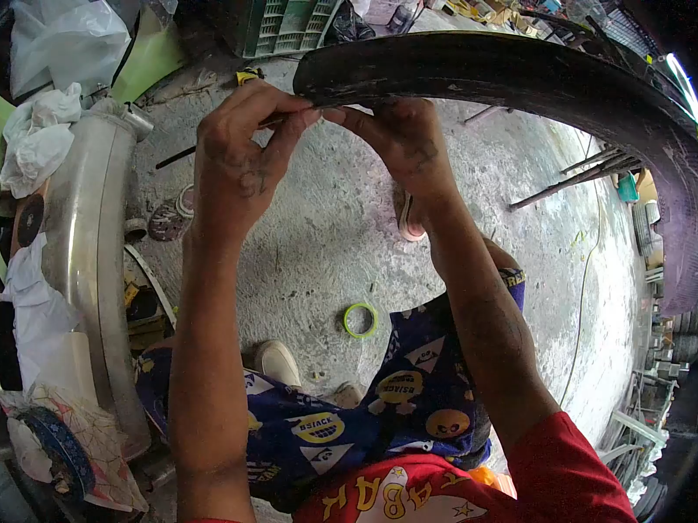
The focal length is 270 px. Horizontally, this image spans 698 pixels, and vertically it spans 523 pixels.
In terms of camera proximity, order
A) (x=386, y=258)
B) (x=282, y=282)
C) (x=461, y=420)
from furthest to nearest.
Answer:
1. (x=386, y=258)
2. (x=282, y=282)
3. (x=461, y=420)

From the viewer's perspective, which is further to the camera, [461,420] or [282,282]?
[282,282]

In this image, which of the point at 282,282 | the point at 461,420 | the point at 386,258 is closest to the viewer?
the point at 461,420

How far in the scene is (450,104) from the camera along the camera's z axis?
0.944 metres

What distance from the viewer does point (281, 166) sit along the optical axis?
19.2cm

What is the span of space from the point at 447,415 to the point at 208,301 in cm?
36.9

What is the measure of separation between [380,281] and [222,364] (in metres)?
0.587

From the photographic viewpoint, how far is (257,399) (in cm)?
29.1

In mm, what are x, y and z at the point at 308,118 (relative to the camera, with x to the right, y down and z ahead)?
(-31, -119, 197)

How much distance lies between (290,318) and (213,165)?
22.19 inches

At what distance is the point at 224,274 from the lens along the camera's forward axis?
19.0 cm

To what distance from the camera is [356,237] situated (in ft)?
2.443

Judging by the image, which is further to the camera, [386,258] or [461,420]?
[386,258]

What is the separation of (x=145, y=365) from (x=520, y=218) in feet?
4.209

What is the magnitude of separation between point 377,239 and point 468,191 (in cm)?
43.6

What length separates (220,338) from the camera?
0.192 meters

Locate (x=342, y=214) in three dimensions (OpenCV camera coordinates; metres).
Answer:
(-0.017, -0.131, 0.743)

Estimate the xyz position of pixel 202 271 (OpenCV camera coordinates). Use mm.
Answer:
(-112, 7, 184)

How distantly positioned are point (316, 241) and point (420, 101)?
0.551 metres

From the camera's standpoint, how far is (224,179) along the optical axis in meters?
0.164

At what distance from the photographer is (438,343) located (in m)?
0.349

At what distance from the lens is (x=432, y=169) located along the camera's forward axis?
214 mm
